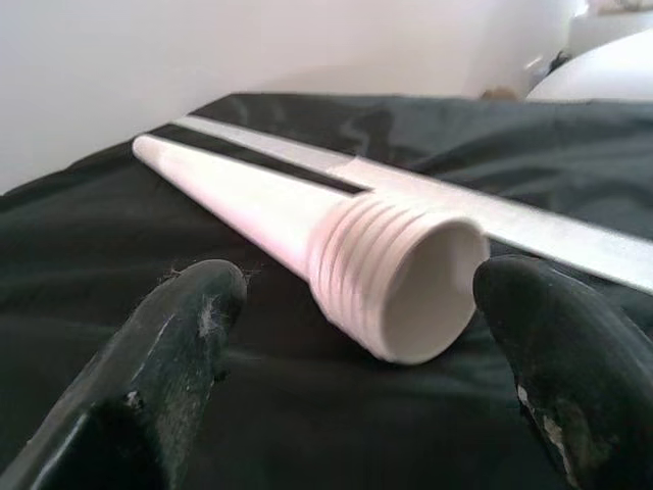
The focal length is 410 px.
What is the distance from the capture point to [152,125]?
0.506 m

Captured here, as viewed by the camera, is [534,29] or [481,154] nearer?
[481,154]

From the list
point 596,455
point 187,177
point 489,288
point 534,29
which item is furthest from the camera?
point 534,29

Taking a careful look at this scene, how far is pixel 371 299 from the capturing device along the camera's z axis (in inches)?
4.88

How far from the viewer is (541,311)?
7.6 cm

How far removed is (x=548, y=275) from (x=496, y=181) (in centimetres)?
17.3

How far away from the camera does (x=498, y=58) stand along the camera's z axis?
815 mm

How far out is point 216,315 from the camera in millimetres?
83

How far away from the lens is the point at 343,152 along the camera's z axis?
1.066 feet

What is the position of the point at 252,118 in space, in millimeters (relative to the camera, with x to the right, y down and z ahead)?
(-82, -134, 460)

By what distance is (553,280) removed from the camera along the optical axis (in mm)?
77

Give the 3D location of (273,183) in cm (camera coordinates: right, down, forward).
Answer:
(-2.8, -2.9, 21.6)

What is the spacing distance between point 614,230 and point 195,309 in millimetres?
183

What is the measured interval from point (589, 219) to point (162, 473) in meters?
0.197

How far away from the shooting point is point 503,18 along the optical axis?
2.599 feet

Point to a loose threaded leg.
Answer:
[307, 231]

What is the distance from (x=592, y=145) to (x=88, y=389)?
11.08 inches

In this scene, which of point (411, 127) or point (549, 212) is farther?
point (411, 127)
